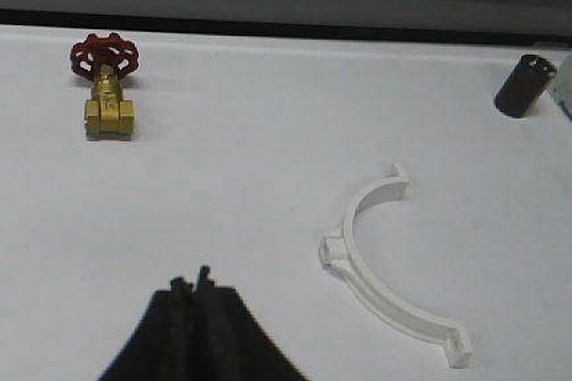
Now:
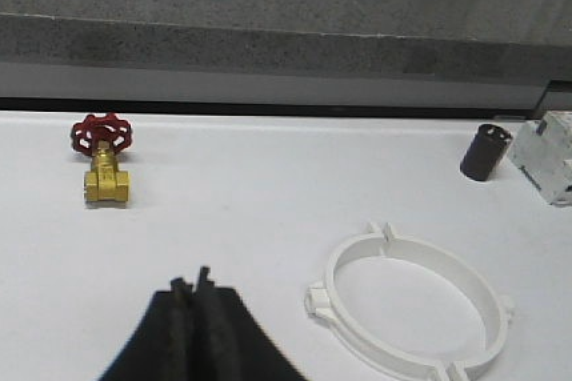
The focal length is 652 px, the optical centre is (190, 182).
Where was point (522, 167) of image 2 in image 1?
[561, 102]
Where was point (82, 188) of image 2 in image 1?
[82, 118]
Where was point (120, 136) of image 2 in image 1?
[125, 59]
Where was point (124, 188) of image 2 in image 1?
[128, 119]
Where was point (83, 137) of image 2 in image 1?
[84, 60]
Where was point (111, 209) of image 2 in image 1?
[113, 142]
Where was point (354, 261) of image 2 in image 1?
[375, 206]
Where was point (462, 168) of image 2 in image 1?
[496, 102]
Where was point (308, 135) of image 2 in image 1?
[331, 60]
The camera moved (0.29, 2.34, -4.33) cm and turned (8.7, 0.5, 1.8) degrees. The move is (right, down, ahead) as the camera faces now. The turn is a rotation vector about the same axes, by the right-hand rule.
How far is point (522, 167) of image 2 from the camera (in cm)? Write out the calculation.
In image 1: (561, 102)
Lens distortion: small
Corrected for the turn = (561, 102) rotated by (-8.7, -0.5, -1.8) degrees = (549, 190)
Parallax in x = 549 − 522 = 27 px
Pixels from centre = 549 − 190 = 359 px
Depth = (focal length × move right − pixels from centre × move ahead) ÷ parallax = (652 × 0.29 − 359 × (-4.33)) ÷ 27 = (189.08 − (-1554.47)) ÷ 27 = 1743.55 ÷ 27 = 64.6 cm
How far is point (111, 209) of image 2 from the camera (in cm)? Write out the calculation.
In image 1: (113, 142)
Lens distortion: small
Corrected for the turn = (113, 142) rotated by (-8.7, -0.5, -1.8) degrees = (107, 244)
Parallax in y = 244 − 209 = 35 px
Pixels from centre = 244 − 182 = 62 px
Depth = (focal length × move down − pixels from centre × move ahead) ÷ parallax = (652 × 2.34 − 62 × (-4.33)) ÷ 35 = (1525.68 − (-268.46)) ÷ 35 = 1794.14 ÷ 35 = 51.3 cm
